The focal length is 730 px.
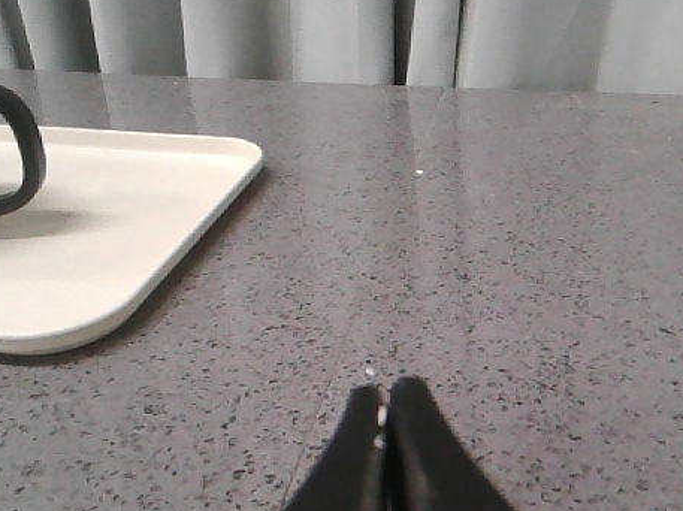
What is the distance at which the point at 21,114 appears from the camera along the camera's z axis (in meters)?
0.34

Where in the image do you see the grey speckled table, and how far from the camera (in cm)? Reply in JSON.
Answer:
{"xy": [626, 271], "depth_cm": 32.7}

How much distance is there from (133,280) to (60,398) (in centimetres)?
7.6

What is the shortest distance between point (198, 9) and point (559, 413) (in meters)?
0.52

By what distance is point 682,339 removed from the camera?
10.93 inches

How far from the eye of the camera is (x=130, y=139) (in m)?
0.47

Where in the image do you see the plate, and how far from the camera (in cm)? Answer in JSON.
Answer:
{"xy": [135, 239], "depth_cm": 36.4}

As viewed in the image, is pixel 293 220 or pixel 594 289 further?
pixel 293 220

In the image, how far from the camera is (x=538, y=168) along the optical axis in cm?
44.7

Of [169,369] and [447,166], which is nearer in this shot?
[169,369]

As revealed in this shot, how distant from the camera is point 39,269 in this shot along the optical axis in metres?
0.34

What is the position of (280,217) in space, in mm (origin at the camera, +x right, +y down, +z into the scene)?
(-32, -20, 390)

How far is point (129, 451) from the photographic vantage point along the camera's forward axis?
9.31 inches

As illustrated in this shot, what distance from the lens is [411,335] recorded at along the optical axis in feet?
0.94

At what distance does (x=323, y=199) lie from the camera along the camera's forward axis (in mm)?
409

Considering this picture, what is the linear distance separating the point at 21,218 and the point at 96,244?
2.19 inches

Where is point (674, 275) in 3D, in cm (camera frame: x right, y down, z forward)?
(14.9, 0.9, 32.3)

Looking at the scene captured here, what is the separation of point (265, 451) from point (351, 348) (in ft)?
0.20

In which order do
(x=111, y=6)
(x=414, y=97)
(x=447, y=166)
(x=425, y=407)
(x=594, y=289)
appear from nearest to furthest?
(x=425, y=407) < (x=594, y=289) < (x=447, y=166) < (x=414, y=97) < (x=111, y=6)
